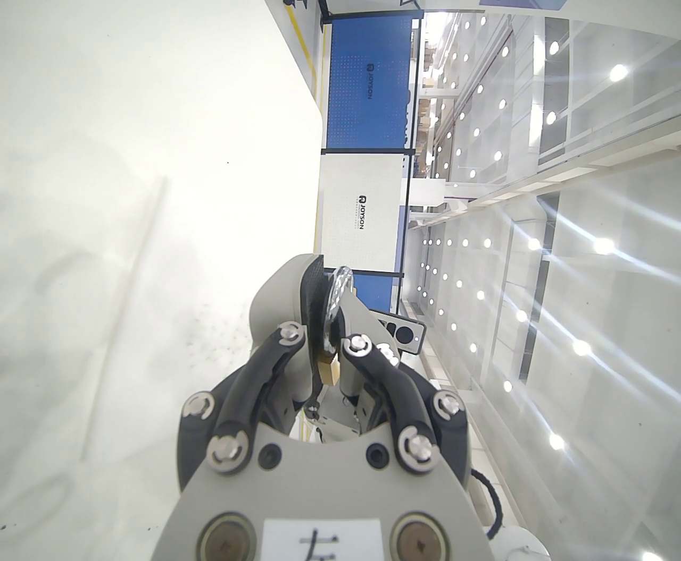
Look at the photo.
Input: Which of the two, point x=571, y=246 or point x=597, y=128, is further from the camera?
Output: Point x=571, y=246.
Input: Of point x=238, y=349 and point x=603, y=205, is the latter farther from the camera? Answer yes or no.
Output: Yes.
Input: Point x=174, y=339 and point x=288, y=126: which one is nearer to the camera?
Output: Point x=174, y=339.
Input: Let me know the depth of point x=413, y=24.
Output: Approximately 2.40 meters.
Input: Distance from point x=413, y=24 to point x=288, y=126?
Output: Approximately 3.23 meters.
